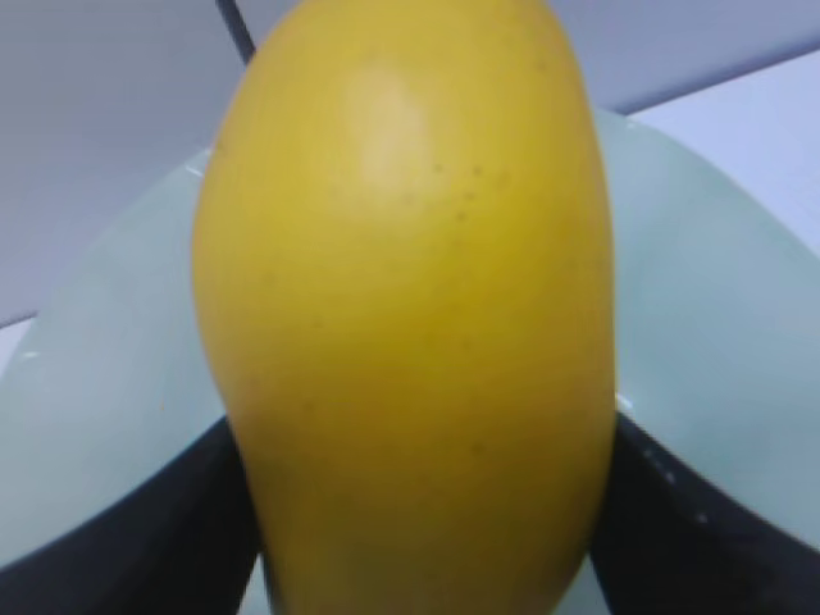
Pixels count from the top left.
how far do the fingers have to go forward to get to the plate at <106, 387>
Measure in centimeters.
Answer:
approximately 5 cm
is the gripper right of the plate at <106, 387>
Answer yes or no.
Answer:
yes
